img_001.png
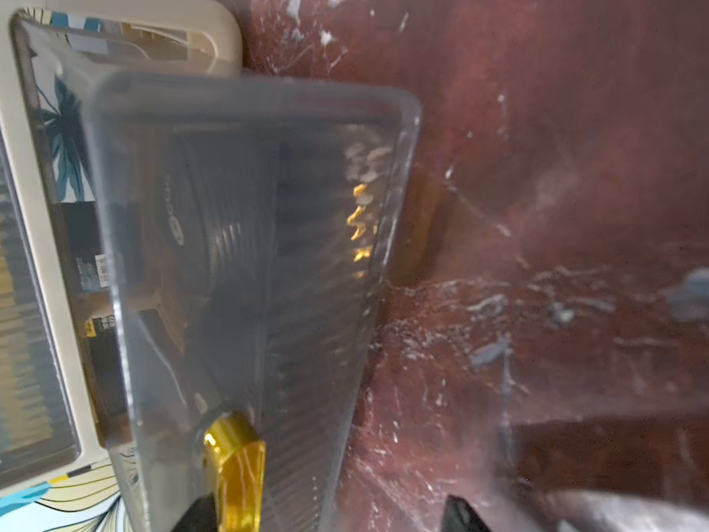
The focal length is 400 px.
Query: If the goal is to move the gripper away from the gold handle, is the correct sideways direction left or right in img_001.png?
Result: right
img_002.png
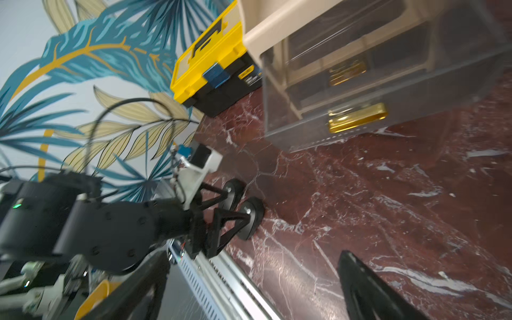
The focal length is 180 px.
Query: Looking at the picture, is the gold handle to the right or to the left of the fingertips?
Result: right
